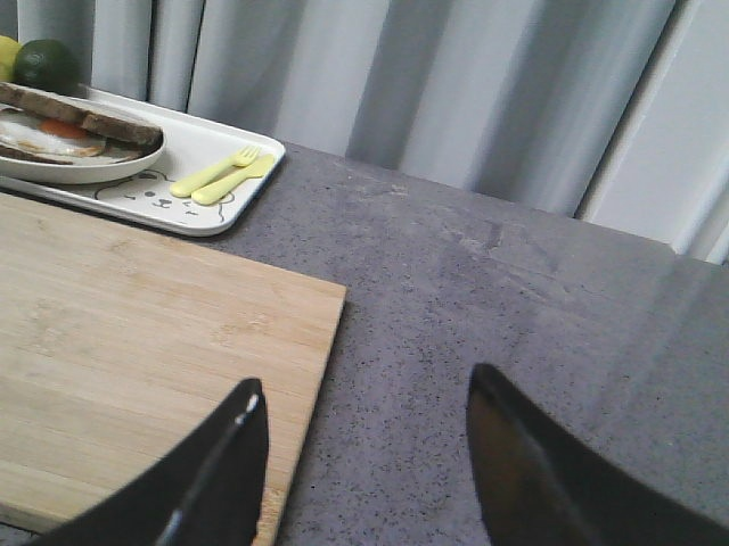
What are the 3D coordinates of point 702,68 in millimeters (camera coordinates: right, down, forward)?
(384, -216, 637)

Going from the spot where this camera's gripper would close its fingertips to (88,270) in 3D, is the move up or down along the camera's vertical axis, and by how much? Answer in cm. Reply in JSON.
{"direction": "up", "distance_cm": 2.5}

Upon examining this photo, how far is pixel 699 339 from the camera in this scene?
1.786ft

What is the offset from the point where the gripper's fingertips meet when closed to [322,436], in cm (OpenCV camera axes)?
(-2.5, 7.2, 21.6)

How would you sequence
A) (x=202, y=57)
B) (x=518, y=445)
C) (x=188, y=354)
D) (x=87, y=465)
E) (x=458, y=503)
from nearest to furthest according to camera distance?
(x=518, y=445) → (x=87, y=465) → (x=458, y=503) → (x=188, y=354) → (x=202, y=57)

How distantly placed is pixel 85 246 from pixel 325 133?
0.423 m

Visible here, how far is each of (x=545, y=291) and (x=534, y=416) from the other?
490 millimetres

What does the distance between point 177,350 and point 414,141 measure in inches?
19.83

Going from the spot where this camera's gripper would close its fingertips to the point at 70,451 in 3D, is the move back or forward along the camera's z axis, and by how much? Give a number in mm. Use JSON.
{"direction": "forward", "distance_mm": 154}

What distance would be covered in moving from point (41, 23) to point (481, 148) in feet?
1.940

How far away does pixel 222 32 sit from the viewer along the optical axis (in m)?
0.710

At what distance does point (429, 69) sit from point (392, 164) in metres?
0.133

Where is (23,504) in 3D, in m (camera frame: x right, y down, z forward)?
(-0.146, 0.106, 0.244)

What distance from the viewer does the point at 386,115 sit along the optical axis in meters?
0.747

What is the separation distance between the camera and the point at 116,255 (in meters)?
0.413

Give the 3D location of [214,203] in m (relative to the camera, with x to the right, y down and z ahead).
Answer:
(-0.142, -0.055, 0.547)

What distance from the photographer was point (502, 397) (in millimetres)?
97

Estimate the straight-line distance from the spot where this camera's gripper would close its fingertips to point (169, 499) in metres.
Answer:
0.053

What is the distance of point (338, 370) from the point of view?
15.17 inches

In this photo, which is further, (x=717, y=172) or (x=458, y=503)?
(x=717, y=172)

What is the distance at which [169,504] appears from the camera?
0.070m

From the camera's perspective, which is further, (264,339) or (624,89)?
(624,89)

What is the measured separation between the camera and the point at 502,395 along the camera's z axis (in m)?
0.098

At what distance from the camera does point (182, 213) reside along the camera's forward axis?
51.7cm

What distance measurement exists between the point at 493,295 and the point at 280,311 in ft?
0.723

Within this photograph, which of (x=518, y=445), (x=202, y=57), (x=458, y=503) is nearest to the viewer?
(x=518, y=445)

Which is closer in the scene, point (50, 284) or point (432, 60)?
point (50, 284)
